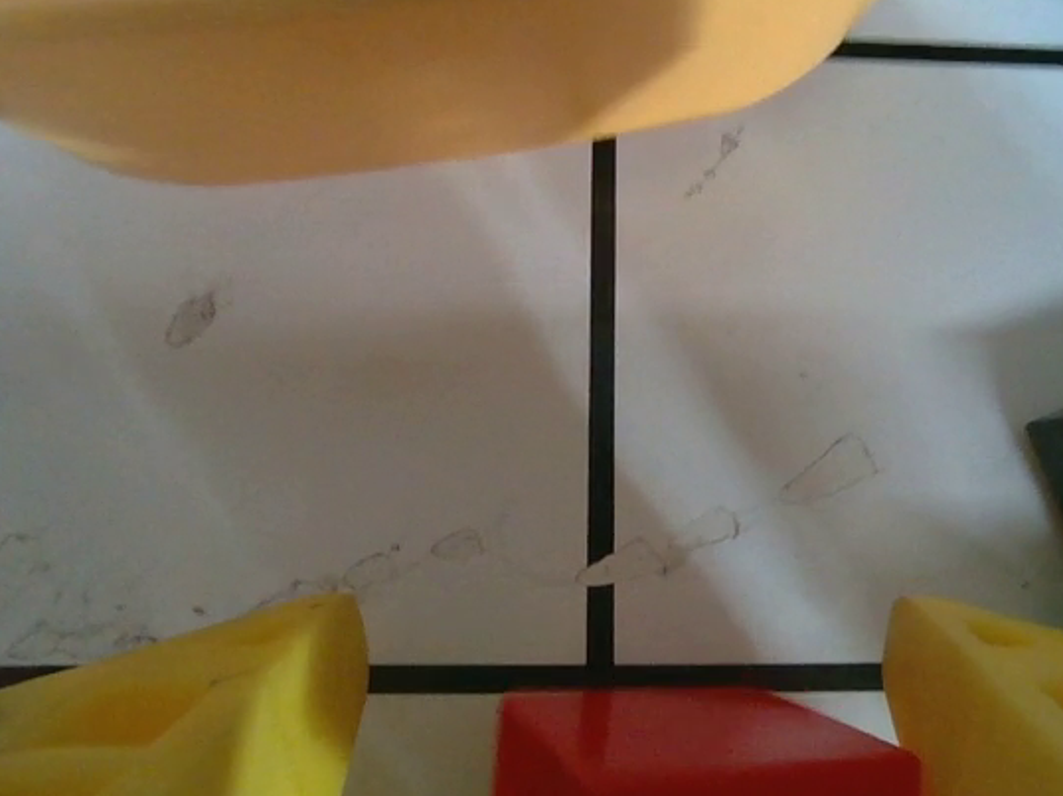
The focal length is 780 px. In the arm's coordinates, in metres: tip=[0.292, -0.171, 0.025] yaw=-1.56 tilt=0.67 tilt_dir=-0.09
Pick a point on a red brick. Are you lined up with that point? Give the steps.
Red brick: pixel (704, 755)
Going straight down, the gripper lands at: (611, 615)
Gap right in the picture: about 0.006 m
Gap up in the picture: about -0.009 m
Picture right, in the arm's axes = (cos(yaw), sin(yaw)) = (cos(-1.56), sin(-1.56)) = (0.011, -1.000)
Picture up, in the arm's axes = (-sin(yaw), cos(yaw)) = (1.000, 0.011)
Move = gap right * picture right + gap up * picture up = 0.006 * (0.011, -1.000) + (-0.009) * (1.000, 0.011) = (-0.009, -0.006) m
Target = tip + move = (0.292, -0.171) + (-0.009, -0.006) = (0.283, -0.177) m
Distance to move = sqrt((-0.009)^2 + (-0.006)^2) = 0.011 m
Lined up (within 0.02 m)? 0.011 < 0.02, so yes
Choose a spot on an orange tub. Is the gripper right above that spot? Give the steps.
Orange tub: pixel (439, 12)
Going straight down, the gripper lands at: (611, 615)
Gap right in the picture: about -0.019 m
Gap up in the picture: about 0.058 m
Picture right, in the arm's axes = (cos(yaw), sin(yaw)) = (cos(-1.56), sin(-1.56)) = (0.011, -1.000)
Picture up, in the arm's axes = (-sin(yaw), cos(yaw)) = (1.000, 0.011)
Move = gap right * picture right + gap up * picture up = -0.019 * (0.011, -1.000) + 0.058 * (1.000, 0.011) = (0.058, 0.020) m
Target = tip + move = (0.292, -0.171) + (0.058, 0.020) = (0.350, -0.151) m
Distance to move = sqrt(0.058^2 + 0.020^2) = 0.061 m
Lined up (within 0.02 m)? 0.061 >= 0.02, so no
